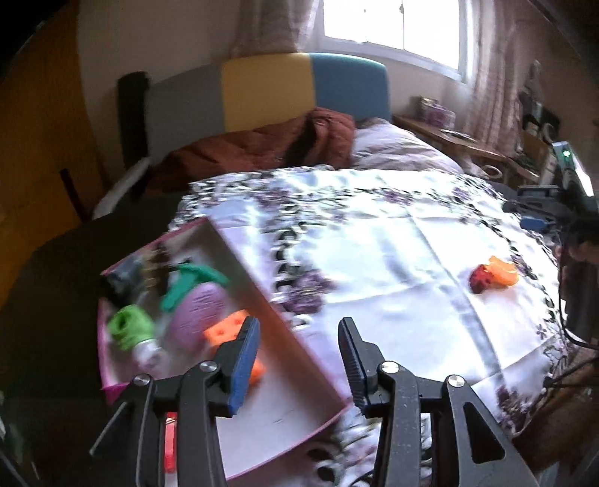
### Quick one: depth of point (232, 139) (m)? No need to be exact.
Roughly 0.74m.

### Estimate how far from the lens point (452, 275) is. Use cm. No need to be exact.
27cm or so.

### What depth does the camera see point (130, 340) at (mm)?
Depth: 172mm.

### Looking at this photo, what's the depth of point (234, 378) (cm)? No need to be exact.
Roughly 7cm from the viewpoint.

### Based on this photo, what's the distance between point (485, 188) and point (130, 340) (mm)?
Estimated: 840mm.

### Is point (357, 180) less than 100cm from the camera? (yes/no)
Yes.

